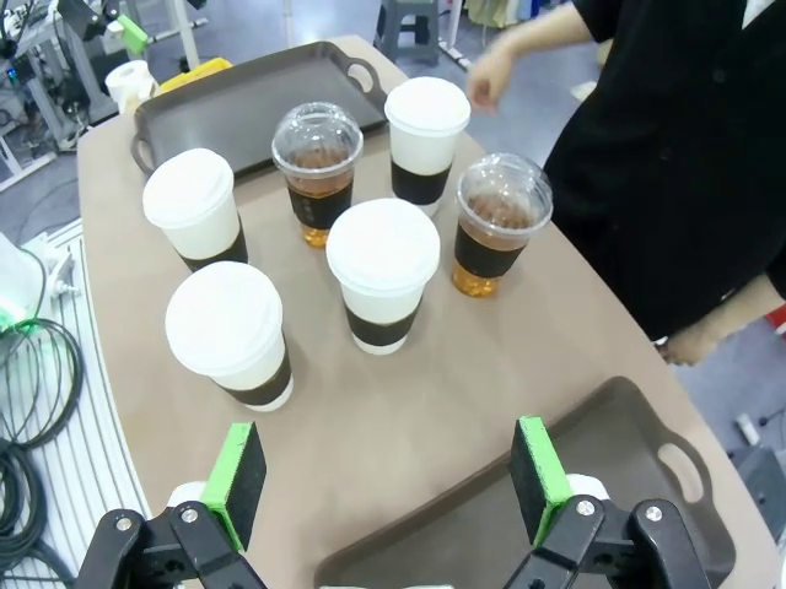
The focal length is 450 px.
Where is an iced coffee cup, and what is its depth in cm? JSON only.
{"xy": [504, 195], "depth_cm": 36.9}
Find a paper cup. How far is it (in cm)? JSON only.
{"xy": [187, 196], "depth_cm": 35.6}
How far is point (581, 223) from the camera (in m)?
0.62
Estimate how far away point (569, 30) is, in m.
0.58
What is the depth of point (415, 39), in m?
2.27
